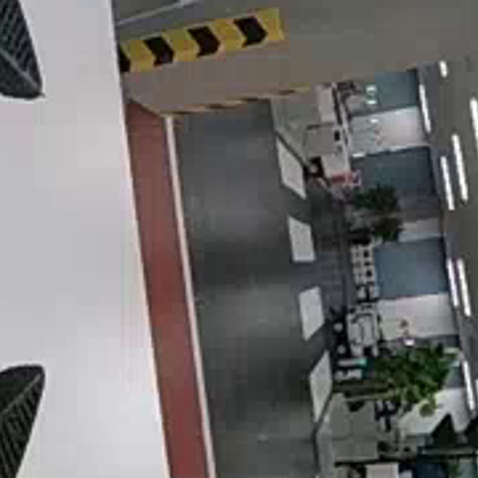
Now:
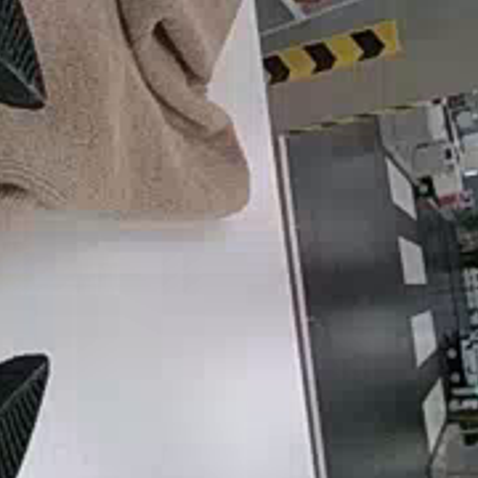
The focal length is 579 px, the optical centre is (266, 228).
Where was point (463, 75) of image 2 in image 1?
[342, 65]
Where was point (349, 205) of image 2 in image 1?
[238, 186]
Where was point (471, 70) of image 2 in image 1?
[349, 61]
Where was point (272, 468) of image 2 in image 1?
[119, 444]
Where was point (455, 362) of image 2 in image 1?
[341, 335]
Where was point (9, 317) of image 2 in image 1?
out of view
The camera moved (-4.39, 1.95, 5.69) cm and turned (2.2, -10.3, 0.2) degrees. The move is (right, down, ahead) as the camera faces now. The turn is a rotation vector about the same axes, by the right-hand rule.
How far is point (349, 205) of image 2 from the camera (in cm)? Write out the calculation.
In image 1: (238, 186)
Lens distortion: small
With the camera's turn undone = (238, 186) rotated by (-2.2, 10.3, -0.2) degrees = (342, 208)
Disparity in x = 342 − 349 = -7 px, too small to triangulate
Estimated depth ≈ 459.0 cm
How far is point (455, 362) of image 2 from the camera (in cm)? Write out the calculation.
In image 1: (341, 335)
Lens distortion: small
With the camera's turn undone = (341, 335) rotated by (-2.2, 10.3, -0.2) degrees = (452, 363)
Disparity in x = 452 − 455 = -3 px, too small to triangulate
Estimated depth ≈ 881.0 cm
